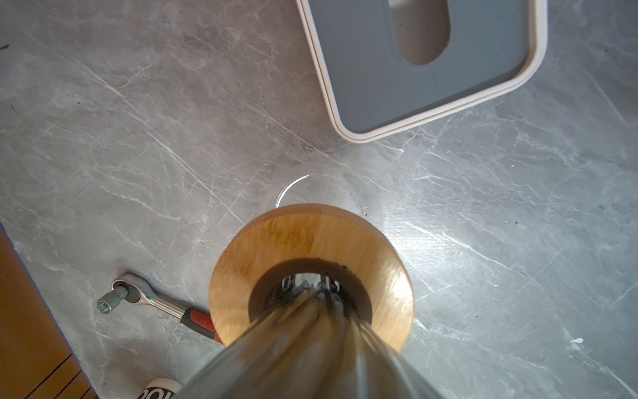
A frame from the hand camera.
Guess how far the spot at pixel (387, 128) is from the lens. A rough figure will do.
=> 140 mm
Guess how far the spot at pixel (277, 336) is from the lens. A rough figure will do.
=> 76 mm
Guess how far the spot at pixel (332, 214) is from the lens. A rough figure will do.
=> 96 mm
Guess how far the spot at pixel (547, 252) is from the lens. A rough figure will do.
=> 225 mm
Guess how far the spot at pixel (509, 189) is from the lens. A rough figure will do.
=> 208 mm
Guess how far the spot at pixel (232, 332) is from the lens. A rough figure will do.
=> 115 mm
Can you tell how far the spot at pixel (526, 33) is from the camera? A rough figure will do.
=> 123 mm
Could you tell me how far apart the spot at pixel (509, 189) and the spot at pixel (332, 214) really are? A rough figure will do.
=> 210 mm
